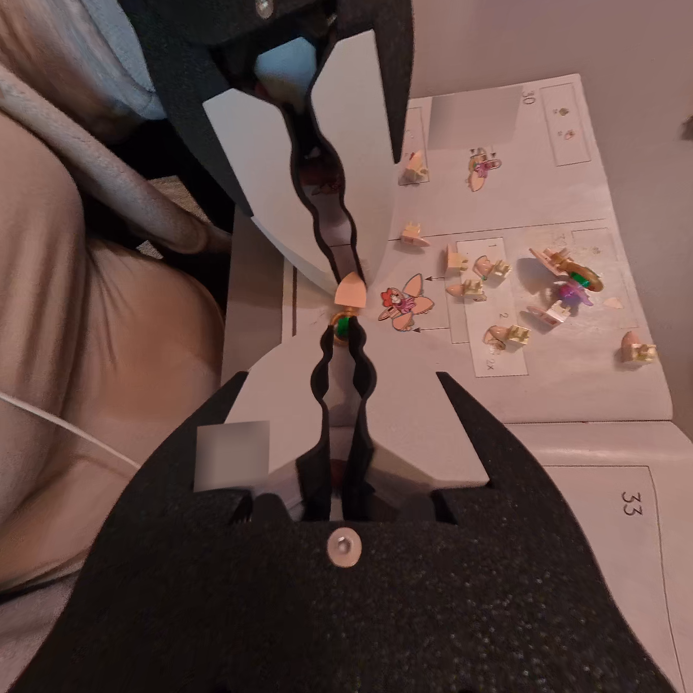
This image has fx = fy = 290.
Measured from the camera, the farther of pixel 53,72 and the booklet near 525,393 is pixel 53,72.
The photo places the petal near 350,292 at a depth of 14.9cm.
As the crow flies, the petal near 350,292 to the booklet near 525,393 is 9.7cm.
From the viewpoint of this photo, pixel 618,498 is 12.1cm away.
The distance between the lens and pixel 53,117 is 15.9cm.
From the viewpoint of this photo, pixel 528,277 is 15.0cm away.
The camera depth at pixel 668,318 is 13.7cm.
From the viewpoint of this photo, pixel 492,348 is 14.4cm away.
